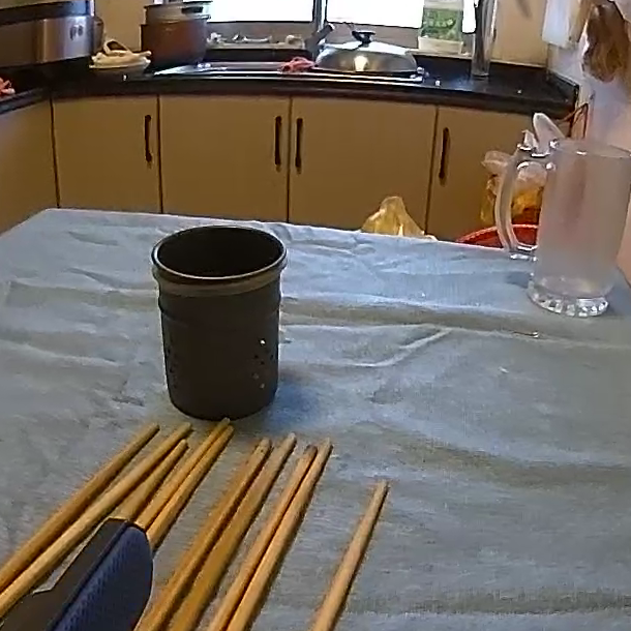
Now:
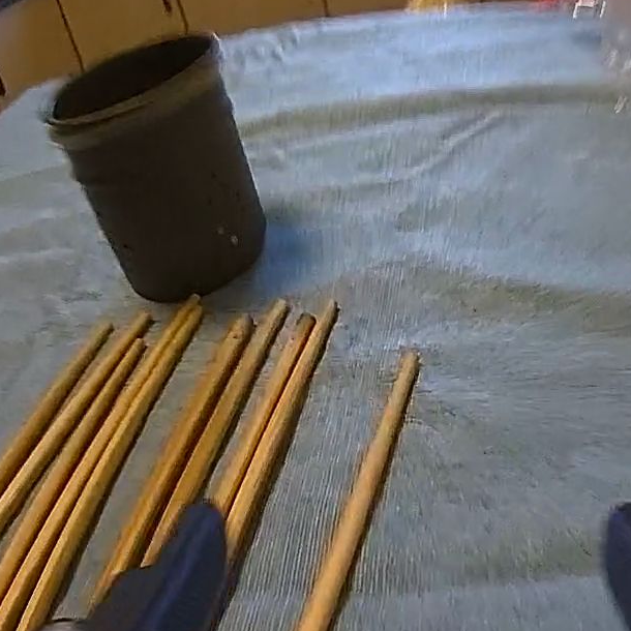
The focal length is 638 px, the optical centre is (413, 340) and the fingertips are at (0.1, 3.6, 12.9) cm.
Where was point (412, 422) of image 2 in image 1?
[382, 520]
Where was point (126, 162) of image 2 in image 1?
[206, 311]
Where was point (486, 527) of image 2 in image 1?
[429, 583]
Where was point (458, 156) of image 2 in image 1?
[416, 358]
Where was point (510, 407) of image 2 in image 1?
[445, 519]
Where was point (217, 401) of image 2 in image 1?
[247, 491]
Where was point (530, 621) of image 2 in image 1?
out of view
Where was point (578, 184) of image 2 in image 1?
[499, 389]
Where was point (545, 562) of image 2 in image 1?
[468, 605]
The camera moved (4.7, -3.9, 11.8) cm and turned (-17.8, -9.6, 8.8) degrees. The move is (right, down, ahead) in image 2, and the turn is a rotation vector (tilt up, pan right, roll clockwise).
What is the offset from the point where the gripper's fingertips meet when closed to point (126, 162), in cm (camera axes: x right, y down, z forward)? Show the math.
Match in image 1: (206, 311)
Lens distortion: too large to triangulate
Estimated depth ≈ 22.6 cm
Right of the camera ≈ -11.3 cm
Down from the camera ≈ -7.0 cm
Offset = (right, down, depth) - fingertips = (-11.3, -7.0, 22.6) - (0.1, 3.6, 12.9) = (-11.4, -10.6, 9.7) cm
If I closed now, would that point be between the fingertips? no
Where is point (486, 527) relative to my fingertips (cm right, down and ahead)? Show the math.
Match in image 1: (429, 583)
Lens distortion: too large to triangulate
Estimated depth ≈ 18.4 cm
Right of the camera ≈ 2.2 cm
Down from the camera ≈ 5.6 cm
Offset = (right, down, depth) - fingertips = (2.2, 5.6, 18.4) - (0.1, 3.6, 12.9) = (2.1, 2.0, 5.5) cm
If I closed now, would that point be between the fingertips? no
